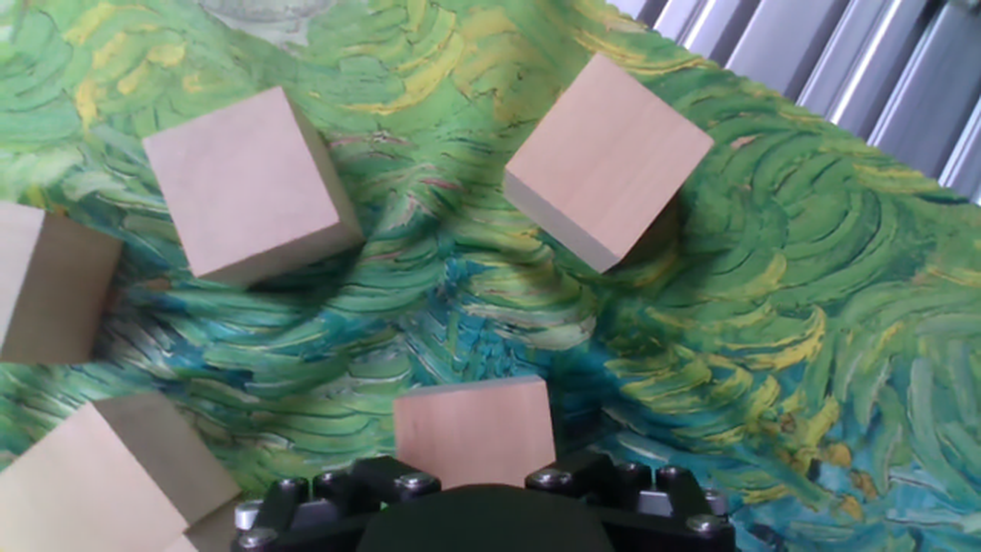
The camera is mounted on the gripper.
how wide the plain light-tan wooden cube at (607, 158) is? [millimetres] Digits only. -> 58
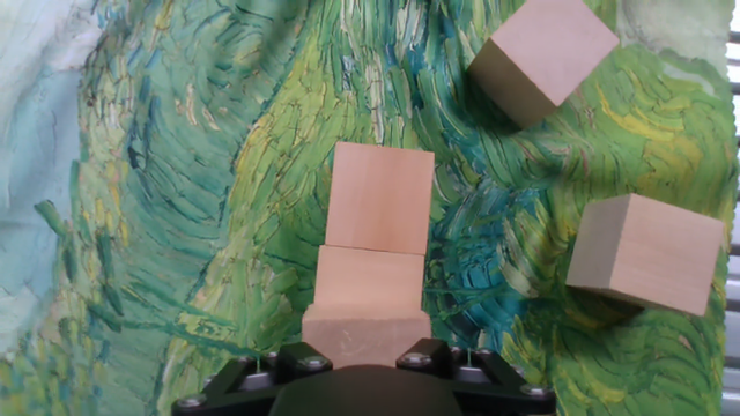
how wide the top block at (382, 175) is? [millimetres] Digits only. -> 57
